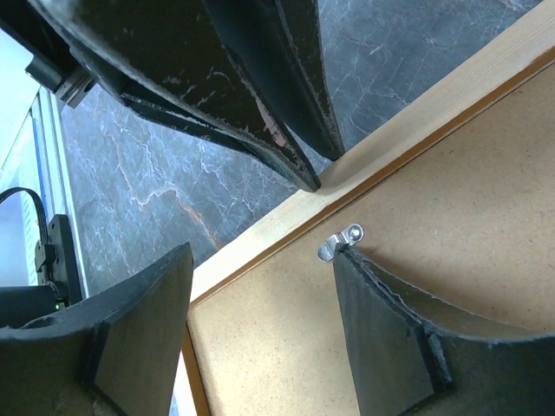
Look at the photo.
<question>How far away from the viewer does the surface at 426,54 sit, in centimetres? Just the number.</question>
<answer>15.3</answer>
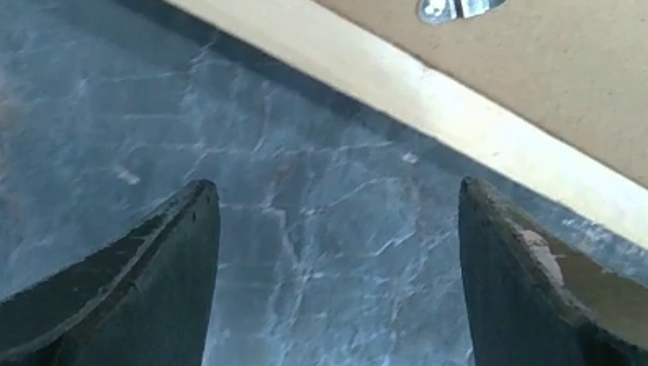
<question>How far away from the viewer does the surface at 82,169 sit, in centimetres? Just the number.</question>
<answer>16.9</answer>
